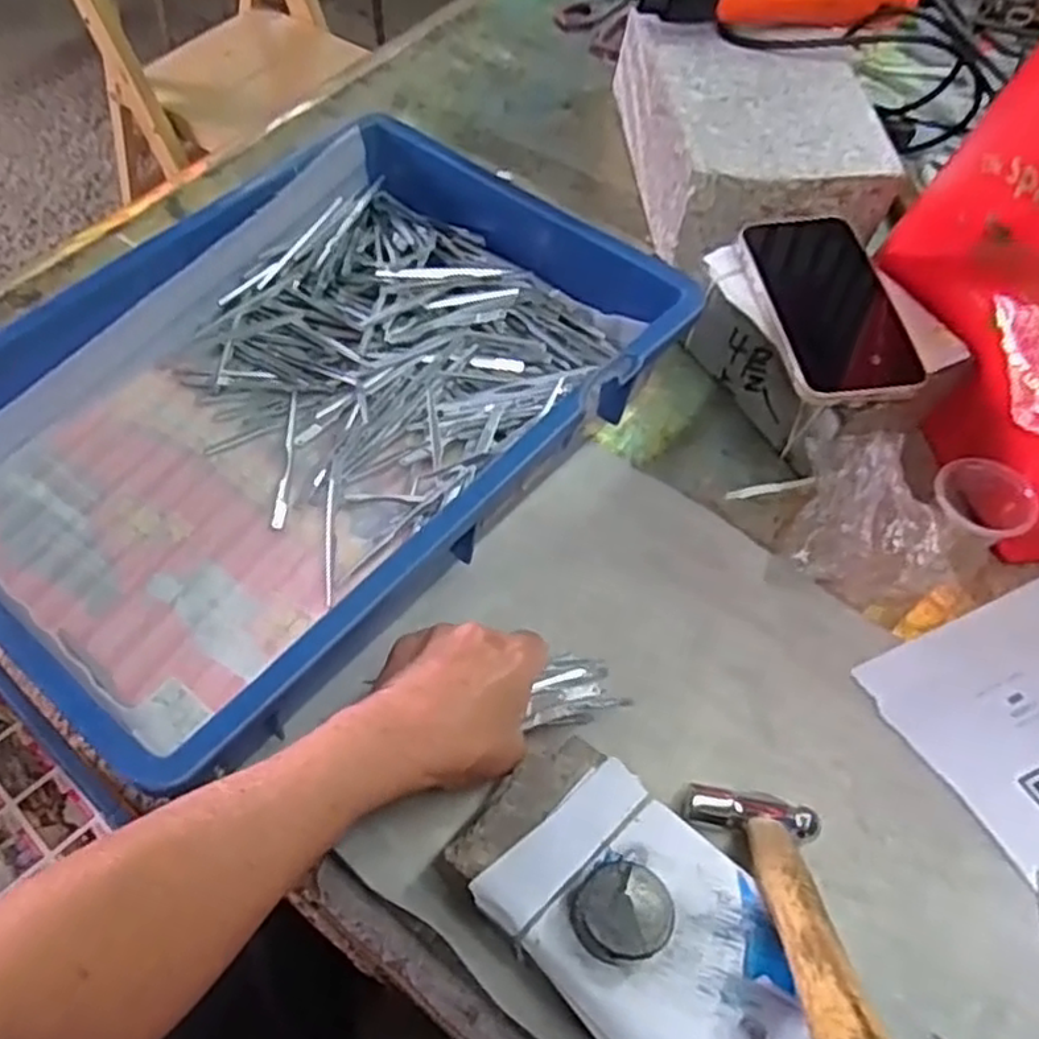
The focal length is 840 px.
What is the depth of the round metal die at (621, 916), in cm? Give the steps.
Endpoints: (620, 855), (620, 964)
Actual span ≈ 4.5 cm
Span in pixels = 964 − 855 = 109 px
Depth = focal length × actual span ÷ span in pixels = 840 × 4.5 ÷ 109 = 34.7 cm
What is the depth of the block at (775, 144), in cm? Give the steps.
Endpoints: (626, 154), (899, 156)
Actual span ≈ 20.7 cm
Span in pixels = √((899 − 626)² + (156 − 154)²) = 273 px
Depth = focal length × actual span ÷ span in pixels = 840 × 20.7 ÷ 273 = 63.7 cm
